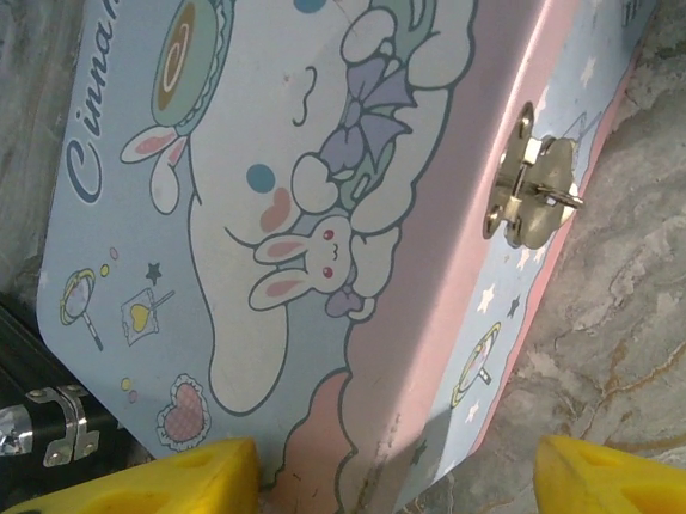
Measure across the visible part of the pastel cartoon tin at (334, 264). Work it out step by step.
Real span ≈ 13.7 cm
Edge pixels: (52, 217), (532, 298)
Apparent span = sqrt((532 - 52)^2 + (298 - 217)^2) = 487 px
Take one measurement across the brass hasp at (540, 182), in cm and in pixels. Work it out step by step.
Real span ≈ 2.1 cm
Edge pixels: (520, 247), (555, 137)
Apparent span = sqrt((555 - 520)^2 + (247 - 137)^2) = 115 px
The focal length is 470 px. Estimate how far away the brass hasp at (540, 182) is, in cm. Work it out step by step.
Distance = focal length * real span / apparent span = 470 * 2.1 / 115 = 8.6 cm
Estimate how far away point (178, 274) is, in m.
0.106
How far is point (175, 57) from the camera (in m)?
0.106
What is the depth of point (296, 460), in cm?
8.8
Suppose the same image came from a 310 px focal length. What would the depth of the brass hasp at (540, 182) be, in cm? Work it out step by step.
Distance = focal length * real span / apparent span = 310 * 2.1 / 115 = 5.7 cm
